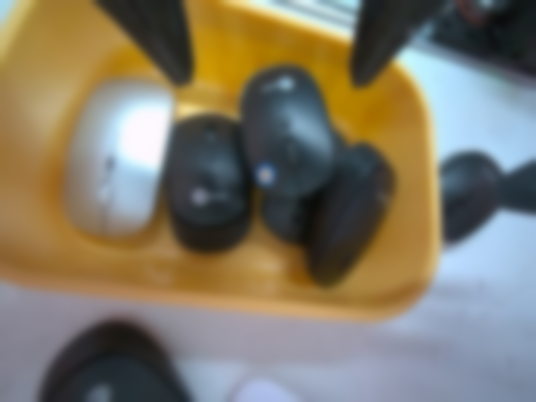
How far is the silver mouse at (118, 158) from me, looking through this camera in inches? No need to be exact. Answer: roughly 6 inches
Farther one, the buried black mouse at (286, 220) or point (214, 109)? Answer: point (214, 109)
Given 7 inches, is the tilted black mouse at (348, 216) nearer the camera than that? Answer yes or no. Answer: yes
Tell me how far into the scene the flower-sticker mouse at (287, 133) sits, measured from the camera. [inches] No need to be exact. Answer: roughly 6 inches
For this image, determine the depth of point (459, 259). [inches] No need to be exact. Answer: roughly 8 inches
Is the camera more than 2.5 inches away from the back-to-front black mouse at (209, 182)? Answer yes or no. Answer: yes
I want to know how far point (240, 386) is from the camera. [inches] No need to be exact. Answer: roughly 6 inches
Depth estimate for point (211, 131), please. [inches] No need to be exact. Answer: roughly 6 inches
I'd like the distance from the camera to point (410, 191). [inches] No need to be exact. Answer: roughly 6 inches
